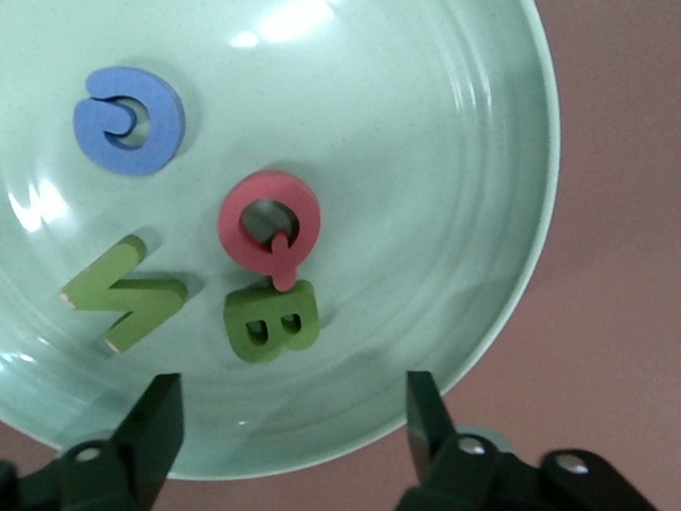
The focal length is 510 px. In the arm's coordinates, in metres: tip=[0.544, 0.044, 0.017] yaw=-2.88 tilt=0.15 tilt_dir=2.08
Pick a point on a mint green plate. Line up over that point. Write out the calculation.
Mint green plate: at (345, 36)
Going straight down, the gripper lands at: (293, 362)
Offset right in the image: about 0.019 m
Offset up in the image: about 0.109 m
Image right, in the arm's axes = (cos(yaw), sin(yaw)) = (cos(-2.88), sin(-2.88)) = (-0.966, -0.259)
Image up, in the arm's axes = (-sin(yaw), cos(yaw)) = (0.259, -0.966)
Move = offset right * image right + offset up * image up = 0.019 * (-0.966, -0.259) + 0.109 * (0.259, -0.966) = (0.010, -0.110) m
Target = tip + move = (0.544, 0.044) + (0.010, -0.110) = (0.554, -0.066) m
Length of the move = sqrt(0.010^2 + (-0.110)^2) = 0.110 m
Lined up already (within 0.02 m)? 0.110 >= 0.02, so no
